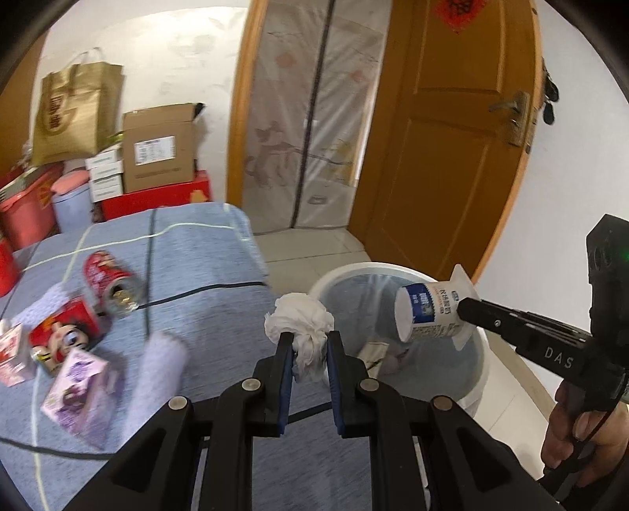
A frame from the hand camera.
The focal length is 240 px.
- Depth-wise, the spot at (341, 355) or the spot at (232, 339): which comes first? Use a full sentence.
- Looking at the spot at (341, 355) and the spot at (232, 339), the camera sits closer to the spot at (341, 355).
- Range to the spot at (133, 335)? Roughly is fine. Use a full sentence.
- In camera coordinates, the spot at (133, 335) has a depth of 0.19 metres.
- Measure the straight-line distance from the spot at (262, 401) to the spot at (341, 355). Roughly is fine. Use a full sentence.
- The spot at (262, 401) and the spot at (341, 355) are 0.04 metres apart.
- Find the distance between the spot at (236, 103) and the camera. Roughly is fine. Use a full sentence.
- Seen from the camera, the spot at (236, 103) lies at a depth of 0.70 metres.
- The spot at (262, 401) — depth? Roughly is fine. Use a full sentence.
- The distance between the lens and the spot at (262, 401) is 0.07 metres.
